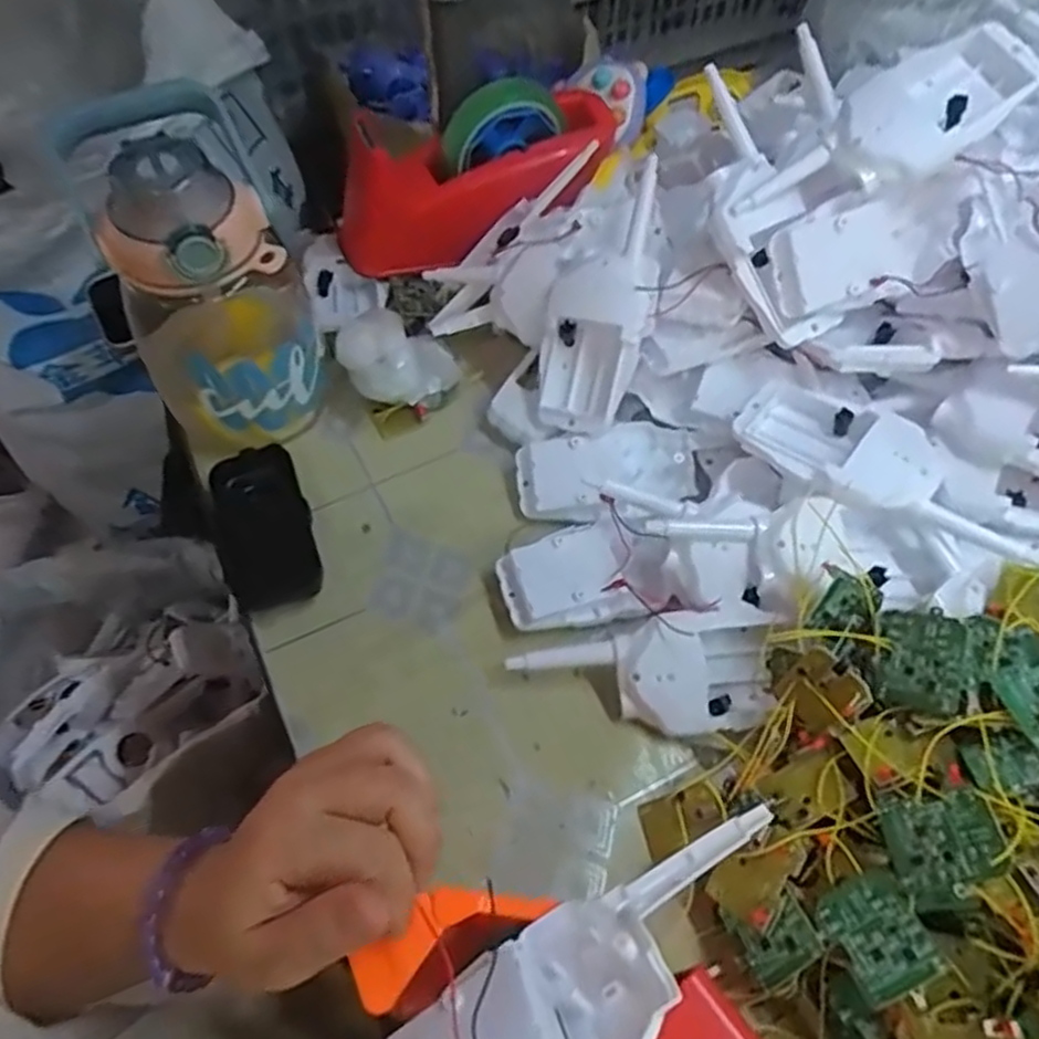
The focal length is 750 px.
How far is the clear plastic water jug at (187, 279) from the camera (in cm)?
45.5
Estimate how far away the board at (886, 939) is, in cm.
29.8
